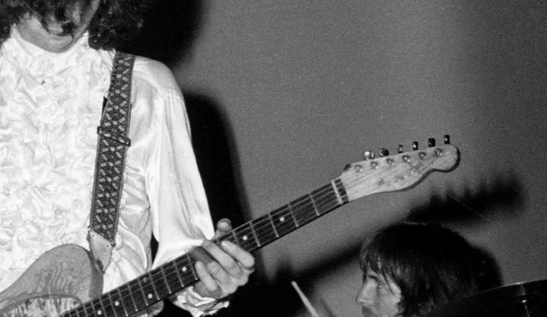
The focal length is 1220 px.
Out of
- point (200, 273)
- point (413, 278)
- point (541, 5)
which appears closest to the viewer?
point (200, 273)

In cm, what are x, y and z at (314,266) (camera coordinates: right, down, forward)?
(14, 37, 413)

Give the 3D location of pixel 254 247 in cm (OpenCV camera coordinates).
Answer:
(-4, 17, 236)

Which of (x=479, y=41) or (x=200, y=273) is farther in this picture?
(x=479, y=41)

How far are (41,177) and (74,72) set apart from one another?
0.25 metres

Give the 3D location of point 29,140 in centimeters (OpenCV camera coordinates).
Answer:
(-51, -4, 254)

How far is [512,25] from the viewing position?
13.4 feet

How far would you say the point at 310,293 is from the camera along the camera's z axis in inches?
162

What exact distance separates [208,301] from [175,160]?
32cm

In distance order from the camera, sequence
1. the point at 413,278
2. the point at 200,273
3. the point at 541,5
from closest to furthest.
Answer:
the point at 200,273
the point at 413,278
the point at 541,5

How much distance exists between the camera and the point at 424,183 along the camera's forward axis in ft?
13.4

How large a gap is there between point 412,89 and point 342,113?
248 millimetres

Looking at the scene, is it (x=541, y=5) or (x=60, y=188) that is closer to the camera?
(x=60, y=188)

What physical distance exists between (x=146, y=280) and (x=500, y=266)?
1994 millimetres

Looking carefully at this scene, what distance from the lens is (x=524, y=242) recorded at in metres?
4.09

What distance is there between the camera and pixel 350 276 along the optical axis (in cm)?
412

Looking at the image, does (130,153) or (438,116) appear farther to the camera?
(438,116)

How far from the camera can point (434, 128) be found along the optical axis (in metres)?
4.09

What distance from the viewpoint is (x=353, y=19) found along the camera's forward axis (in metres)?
4.15

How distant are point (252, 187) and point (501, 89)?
89 centimetres

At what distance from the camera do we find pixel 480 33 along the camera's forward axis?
410 cm

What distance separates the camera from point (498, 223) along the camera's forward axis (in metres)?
4.10

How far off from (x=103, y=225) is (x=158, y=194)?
163 millimetres
